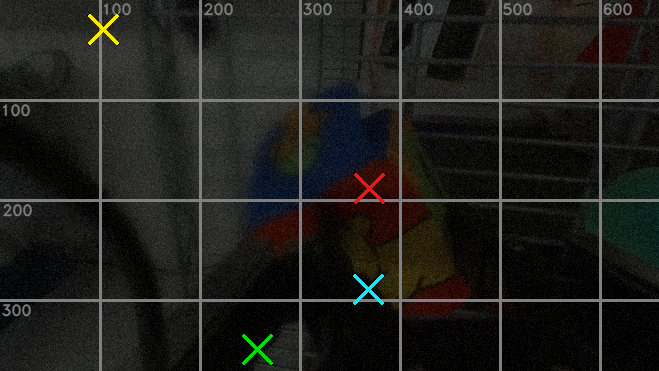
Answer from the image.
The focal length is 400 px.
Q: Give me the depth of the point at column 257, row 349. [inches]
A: 4.3
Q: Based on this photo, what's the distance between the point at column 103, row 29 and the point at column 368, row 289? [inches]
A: 43.0
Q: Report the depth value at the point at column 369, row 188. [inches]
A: 6.0
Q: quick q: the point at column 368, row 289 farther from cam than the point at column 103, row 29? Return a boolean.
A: False
